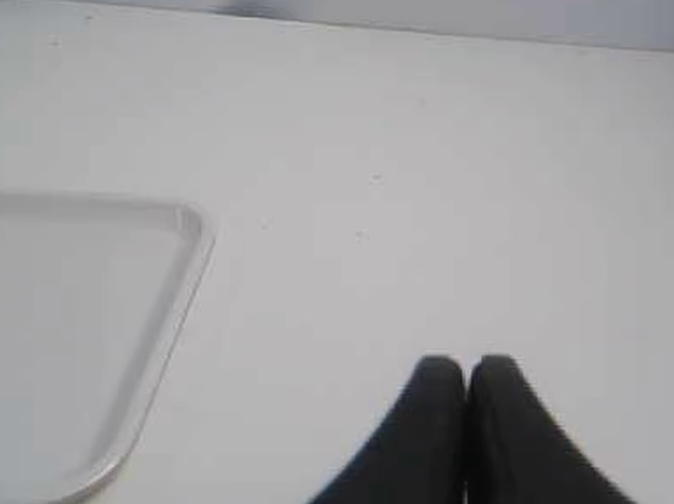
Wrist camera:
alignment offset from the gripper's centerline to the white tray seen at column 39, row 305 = left 18.6 centimeters / down 10.0 centimeters
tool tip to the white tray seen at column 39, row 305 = 33.3 centimeters
